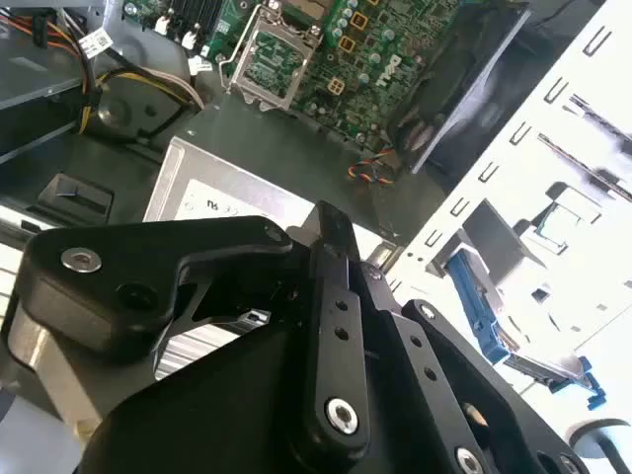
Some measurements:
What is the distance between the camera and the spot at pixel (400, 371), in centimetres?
8.2 centimetres

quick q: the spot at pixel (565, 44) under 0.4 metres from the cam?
yes

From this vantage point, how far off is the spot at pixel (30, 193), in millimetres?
250 millimetres

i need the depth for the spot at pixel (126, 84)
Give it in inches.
13.1 inches

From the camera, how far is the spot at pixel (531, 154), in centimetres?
35.4 centimetres

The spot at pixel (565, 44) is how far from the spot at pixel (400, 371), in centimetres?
16.6 centimetres

